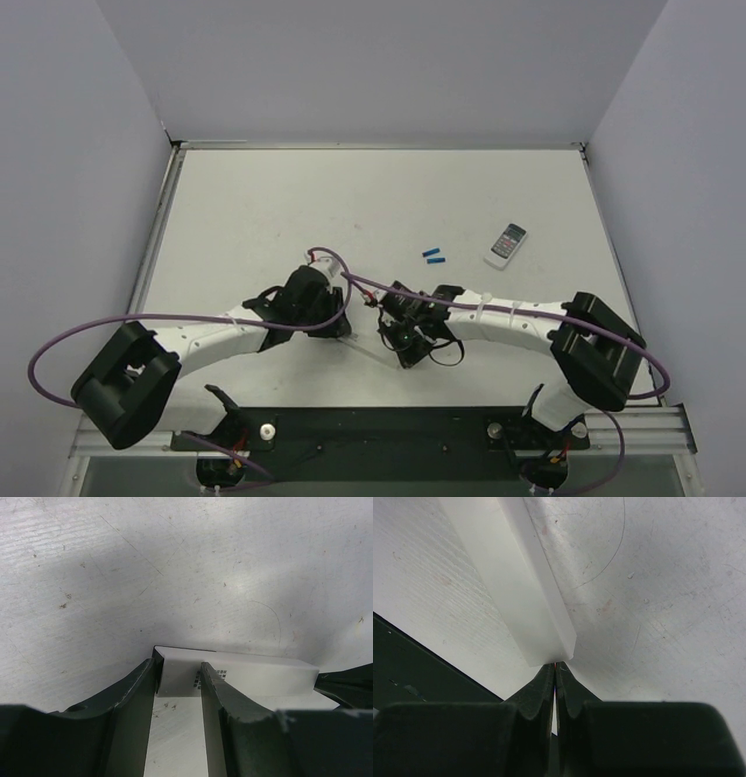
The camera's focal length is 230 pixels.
For alignment with the remote control near column 256, row 674, the direction of travel is right.
The approach-axis offset between the TCP and the remote control near column 256, row 674 is 0.009 meters.
